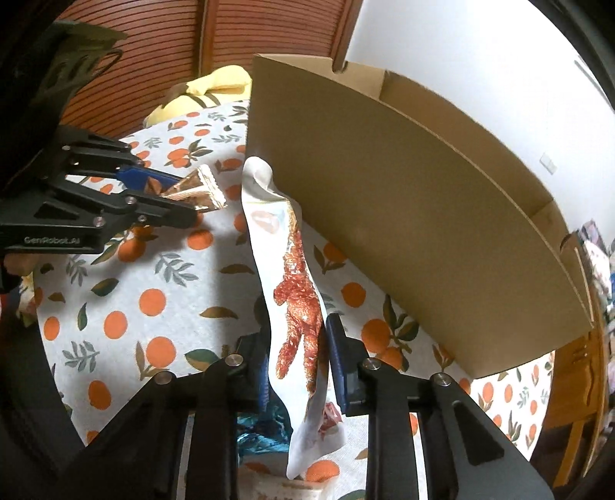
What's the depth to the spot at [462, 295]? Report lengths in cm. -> ~11.9 centimeters
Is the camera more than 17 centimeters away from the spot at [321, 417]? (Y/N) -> N
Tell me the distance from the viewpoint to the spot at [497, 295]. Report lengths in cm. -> ~9.9 centimeters
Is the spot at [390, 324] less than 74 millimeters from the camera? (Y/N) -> N
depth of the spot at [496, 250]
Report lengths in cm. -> ~8.9 centimeters
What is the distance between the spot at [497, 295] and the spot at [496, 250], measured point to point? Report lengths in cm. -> ~3.1 centimeters
